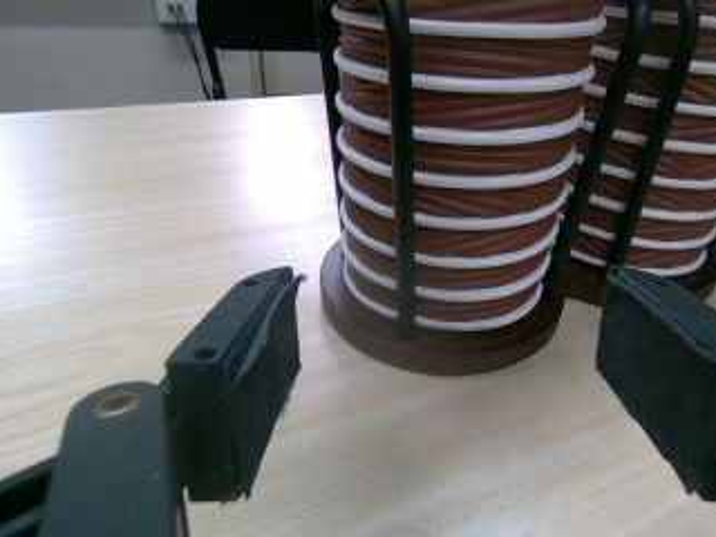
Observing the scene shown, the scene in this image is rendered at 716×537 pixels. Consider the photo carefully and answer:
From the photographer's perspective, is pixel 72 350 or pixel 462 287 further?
pixel 72 350

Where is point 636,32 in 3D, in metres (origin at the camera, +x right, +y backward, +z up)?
(0.086, -0.142, 0.073)

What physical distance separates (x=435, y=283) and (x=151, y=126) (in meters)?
0.340

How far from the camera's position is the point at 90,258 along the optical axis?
0.806 feet

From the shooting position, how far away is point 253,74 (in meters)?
1.473

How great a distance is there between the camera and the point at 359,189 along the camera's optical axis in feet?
0.561

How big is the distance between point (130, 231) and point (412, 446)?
0.195 meters

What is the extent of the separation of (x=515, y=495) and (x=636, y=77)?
15.6cm

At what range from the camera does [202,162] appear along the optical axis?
1.161 ft

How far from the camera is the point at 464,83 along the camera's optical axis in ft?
0.428

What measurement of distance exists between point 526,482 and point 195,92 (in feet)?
5.034

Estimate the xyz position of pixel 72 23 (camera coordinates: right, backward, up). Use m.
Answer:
(-0.709, -1.274, 0.613)

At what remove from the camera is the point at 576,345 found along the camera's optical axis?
0.192m

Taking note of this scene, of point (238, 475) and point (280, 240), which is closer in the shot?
point (238, 475)

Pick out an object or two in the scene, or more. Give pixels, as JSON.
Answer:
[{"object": "black wire holder", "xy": [401, 168]}]

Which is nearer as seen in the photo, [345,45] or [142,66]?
[345,45]

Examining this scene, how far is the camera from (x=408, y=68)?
12.8 cm

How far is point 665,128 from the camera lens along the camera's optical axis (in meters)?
0.169
